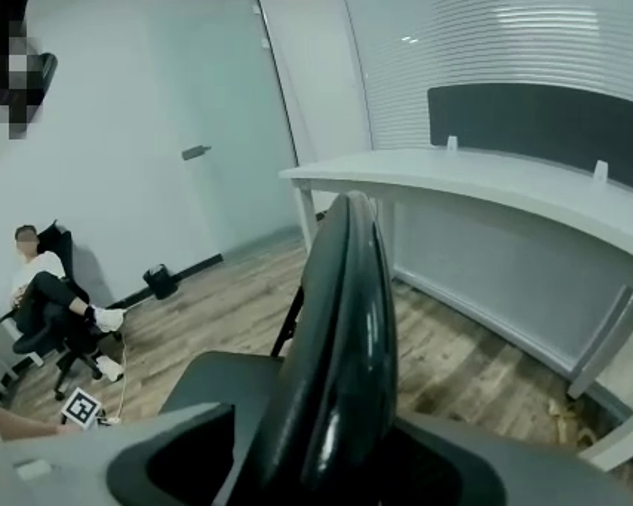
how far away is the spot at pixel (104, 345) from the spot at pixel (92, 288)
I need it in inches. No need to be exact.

22 inches

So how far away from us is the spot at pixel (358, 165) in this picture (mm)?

662 millimeters

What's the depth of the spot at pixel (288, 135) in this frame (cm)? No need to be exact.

186 centimeters

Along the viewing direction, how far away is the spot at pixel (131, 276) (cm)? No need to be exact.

160 centimeters

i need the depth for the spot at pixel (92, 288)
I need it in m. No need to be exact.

1.42 meters

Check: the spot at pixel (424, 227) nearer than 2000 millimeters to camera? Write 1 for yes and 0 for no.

1

